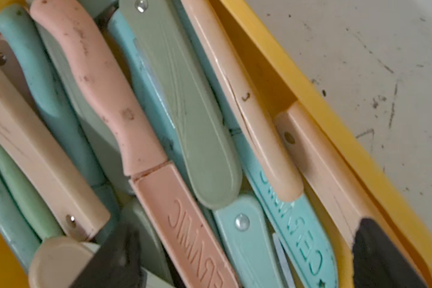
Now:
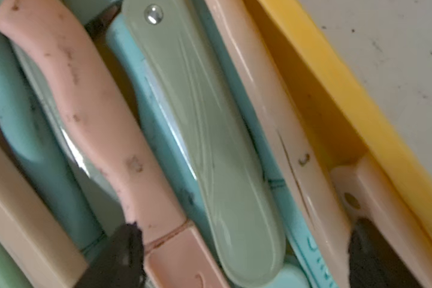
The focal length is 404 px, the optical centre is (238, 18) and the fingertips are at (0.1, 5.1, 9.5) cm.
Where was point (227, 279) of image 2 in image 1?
[198, 203]
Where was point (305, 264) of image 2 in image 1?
[259, 194]
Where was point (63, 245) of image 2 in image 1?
[75, 176]
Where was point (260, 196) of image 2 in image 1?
[221, 138]
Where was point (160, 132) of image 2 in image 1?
[148, 94]
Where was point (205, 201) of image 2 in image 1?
[180, 141]
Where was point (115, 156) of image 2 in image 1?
[114, 107]
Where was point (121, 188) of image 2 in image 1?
[118, 131]
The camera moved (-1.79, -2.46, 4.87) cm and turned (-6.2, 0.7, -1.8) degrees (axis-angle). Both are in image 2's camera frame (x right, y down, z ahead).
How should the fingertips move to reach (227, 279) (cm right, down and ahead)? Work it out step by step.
Match in image 1: (198, 203)
Lens distortion: small
Without the rotation = (198, 203) rotated by (6.2, -0.7, 1.8) degrees = (190, 151)
Shift in y = 151 - 279 = -128 px
Pixels from centre = 151 - 18 = 133 px
Depth = (focal length * move down - pixels from centre * move ahead) / shift = (404 * (-2.46) - 133 * 4.87) / (-128) = (-993.84 - 647.71) / (-128) = -1641.55 / (-128) = 12.8 cm
Right of the camera ≈ -0.4 cm
Down from the camera ≈ 7.7 cm
Offset = (right, down, depth) - fingertips = (-0.4, 7.7, 12.8) - (0.1, 5.1, 9.5) = (-0.5, 2.6, 3.3) cm
Between the fingers? no
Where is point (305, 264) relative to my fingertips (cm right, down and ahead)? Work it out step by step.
Match in image 1: (259, 194)
Lens distortion: small
Without the rotation = (259, 194) rotated by (6.2, -0.7, 1.8) degrees = (249, 145)
Shift in y = 145 - 264 = -119 px
Pixels from centre = 145 - 18 = 127 px
Depth = (focal length * move down - pixels from centre * move ahead) / shift = (404 * (-2.46) - 127 * 4.87) / (-119) = (-993.84 - 618.49) / (-119) = -1612.33 / (-119) = 13.5 cm
Right of the camera ≈ 2.3 cm
Down from the camera ≈ 7.7 cm
Offset = (right, down, depth) - fingertips = (2.3, 7.7, 13.5) - (0.1, 5.1, 9.5) = (2.2, 2.6, 4.0) cm
Between the fingers? no
